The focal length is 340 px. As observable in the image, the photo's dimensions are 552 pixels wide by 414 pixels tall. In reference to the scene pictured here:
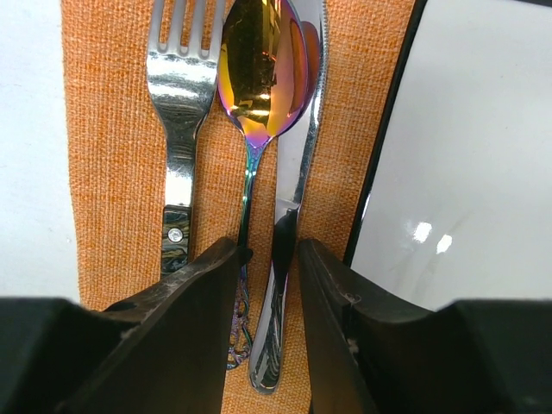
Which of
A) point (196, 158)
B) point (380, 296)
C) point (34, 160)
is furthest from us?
point (34, 160)

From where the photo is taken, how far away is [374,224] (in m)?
0.135

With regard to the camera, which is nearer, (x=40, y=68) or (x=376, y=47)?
(x=376, y=47)

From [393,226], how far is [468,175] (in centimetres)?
3.3

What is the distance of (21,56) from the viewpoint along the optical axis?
0.477 feet

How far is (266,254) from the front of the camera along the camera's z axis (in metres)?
0.150

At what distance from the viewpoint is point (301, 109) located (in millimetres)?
127

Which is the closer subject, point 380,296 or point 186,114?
point 380,296

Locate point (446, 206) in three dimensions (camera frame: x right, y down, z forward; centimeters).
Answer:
(6.7, 0.1, 13.0)

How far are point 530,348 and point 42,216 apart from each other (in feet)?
0.627

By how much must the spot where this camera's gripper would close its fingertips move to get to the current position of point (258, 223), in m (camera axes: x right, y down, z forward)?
(-0.004, -0.010, -0.003)

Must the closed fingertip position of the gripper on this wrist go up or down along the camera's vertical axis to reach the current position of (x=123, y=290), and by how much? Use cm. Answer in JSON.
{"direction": "down", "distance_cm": 2.0}

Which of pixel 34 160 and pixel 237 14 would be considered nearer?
pixel 237 14

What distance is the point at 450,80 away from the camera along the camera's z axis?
11.9 centimetres

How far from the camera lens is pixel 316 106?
130 millimetres

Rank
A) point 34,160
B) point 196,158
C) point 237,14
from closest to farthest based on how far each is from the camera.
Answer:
point 237,14
point 196,158
point 34,160

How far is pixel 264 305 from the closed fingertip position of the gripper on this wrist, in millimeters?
28

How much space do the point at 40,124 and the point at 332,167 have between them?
13.2 cm

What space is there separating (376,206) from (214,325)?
7.6cm

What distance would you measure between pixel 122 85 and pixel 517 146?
14.7 centimetres

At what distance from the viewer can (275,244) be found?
147 mm

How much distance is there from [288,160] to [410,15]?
68mm

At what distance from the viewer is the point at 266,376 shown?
0.164 meters

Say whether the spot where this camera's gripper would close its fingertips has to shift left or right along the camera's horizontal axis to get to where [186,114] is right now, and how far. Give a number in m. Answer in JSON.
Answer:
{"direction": "left", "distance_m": 0.029}

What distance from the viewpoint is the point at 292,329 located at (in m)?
0.158

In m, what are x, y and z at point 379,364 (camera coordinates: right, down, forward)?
(0.016, 0.025, 0.052)

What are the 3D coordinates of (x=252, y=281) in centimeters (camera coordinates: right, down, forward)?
(-1.0, 3.5, 15.4)
